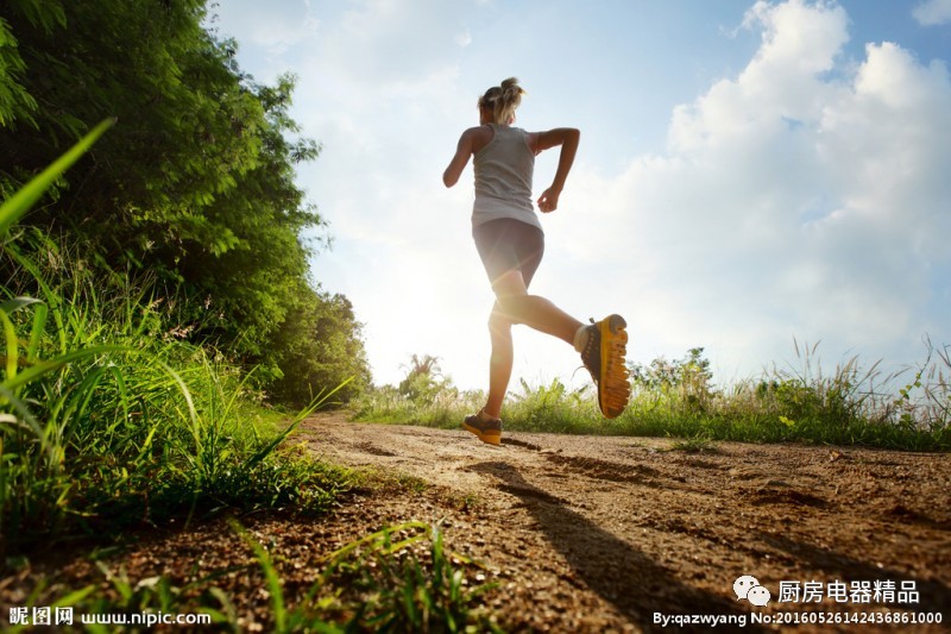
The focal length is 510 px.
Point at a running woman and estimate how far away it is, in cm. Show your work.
Pixel: (524, 252)
Edges: (492, 88), (606, 416)
Apparent size = √((606 - 492)² + (416 - 88)²) = 347 px
Real size ≈ 148.0 cm
Depth = focal length · real size / apparent size = 510 · 148.0 / 347 = 217.5 cm
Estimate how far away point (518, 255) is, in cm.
219.3
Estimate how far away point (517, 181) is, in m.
2.307
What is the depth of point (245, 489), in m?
1.093
